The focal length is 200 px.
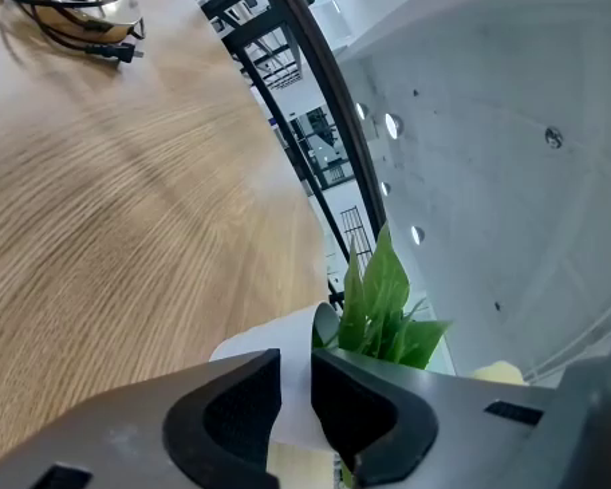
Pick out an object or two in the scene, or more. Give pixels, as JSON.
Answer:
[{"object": "white pot", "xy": [248, 344]}]

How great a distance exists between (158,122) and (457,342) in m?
5.708

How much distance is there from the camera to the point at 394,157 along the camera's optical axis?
5.854 metres

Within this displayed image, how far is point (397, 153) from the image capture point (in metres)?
5.620

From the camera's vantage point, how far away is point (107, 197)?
9.1 centimetres

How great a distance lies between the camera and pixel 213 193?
0.203 m

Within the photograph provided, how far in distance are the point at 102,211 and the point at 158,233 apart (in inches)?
1.64

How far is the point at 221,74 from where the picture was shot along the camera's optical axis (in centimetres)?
33.5

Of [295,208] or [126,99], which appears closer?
[126,99]

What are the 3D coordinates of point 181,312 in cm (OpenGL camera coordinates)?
(-8.5, -4.7, -12.0)

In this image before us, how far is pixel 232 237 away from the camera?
0.211m

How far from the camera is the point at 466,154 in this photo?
302.6cm

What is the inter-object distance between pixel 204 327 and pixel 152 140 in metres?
0.163

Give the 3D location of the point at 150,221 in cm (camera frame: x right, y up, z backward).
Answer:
(-10.8, 1.7, -11.9)

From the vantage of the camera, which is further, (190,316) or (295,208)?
(295,208)

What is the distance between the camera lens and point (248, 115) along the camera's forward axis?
1.323ft

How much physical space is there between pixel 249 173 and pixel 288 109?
23.432ft

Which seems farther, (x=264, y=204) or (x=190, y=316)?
(x=264, y=204)
